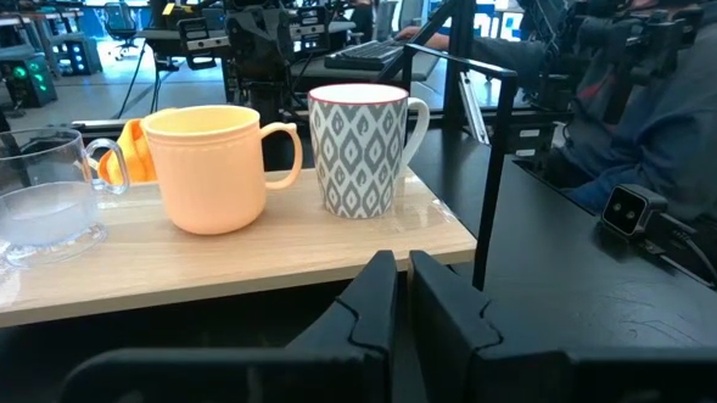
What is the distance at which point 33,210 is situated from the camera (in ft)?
0.934

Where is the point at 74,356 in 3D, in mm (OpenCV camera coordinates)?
(-199, 109, 277)

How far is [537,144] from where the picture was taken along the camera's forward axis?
857 millimetres

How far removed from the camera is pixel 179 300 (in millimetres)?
269

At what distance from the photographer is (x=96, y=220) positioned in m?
0.337

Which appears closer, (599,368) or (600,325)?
(599,368)

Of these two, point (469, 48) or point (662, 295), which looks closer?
point (662, 295)

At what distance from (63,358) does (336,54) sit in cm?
94.3

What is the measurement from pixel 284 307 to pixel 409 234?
0.391 feet

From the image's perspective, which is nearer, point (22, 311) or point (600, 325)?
point (22, 311)

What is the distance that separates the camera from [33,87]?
4968 mm

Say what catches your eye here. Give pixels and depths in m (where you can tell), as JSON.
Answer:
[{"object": "glass cup", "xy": [40, 205]}, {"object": "orange-yellow mug", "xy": [205, 168], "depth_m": 0.292}, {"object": "white mug", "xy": [357, 149], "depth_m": 0.315}]

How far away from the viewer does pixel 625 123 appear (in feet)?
2.299

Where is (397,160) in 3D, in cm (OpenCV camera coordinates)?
(3.4, -3.6, 34.3)

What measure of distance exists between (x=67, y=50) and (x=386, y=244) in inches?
262.40

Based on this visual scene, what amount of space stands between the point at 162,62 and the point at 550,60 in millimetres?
1142

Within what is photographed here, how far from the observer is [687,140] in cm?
58.5

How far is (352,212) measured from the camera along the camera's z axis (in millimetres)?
348
